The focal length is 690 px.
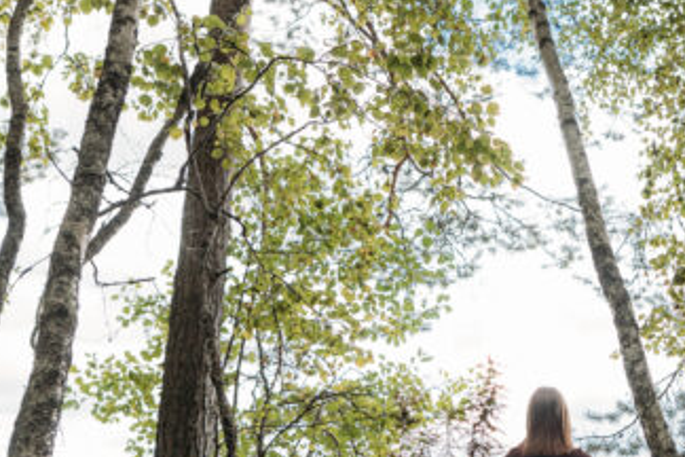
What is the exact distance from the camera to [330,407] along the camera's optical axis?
590cm

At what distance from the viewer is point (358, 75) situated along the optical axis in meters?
4.16

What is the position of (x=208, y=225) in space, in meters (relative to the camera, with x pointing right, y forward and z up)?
(-0.94, 5.76, -0.01)

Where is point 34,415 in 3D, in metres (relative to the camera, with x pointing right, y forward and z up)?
(-1.25, 3.31, -0.82)

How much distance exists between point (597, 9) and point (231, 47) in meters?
3.77

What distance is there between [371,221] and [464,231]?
2.41ft

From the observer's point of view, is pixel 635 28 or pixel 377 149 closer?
pixel 377 149

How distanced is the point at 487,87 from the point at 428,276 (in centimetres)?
300

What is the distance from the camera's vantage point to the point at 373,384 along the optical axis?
22.4 feet

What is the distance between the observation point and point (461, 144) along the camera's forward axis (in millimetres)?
4067

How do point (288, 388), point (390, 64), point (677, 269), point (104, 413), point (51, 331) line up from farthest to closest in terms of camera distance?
point (104, 413) > point (288, 388) > point (677, 269) > point (390, 64) > point (51, 331)

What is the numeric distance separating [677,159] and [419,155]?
2.18 m

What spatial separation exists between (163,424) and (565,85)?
12.7 ft

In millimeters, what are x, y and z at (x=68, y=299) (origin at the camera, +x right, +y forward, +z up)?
(-1168, 3531, -346)

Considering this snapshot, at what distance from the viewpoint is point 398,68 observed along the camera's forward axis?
411 cm

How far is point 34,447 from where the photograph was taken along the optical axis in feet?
10.6

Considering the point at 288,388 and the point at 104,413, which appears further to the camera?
the point at 104,413

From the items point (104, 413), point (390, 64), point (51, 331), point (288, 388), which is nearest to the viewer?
point (51, 331)

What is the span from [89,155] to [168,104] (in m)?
1.42

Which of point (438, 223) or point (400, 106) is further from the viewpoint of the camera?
point (438, 223)

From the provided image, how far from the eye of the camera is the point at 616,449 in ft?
19.4

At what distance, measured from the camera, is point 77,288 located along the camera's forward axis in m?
3.59

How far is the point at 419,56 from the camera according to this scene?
13.3 feet
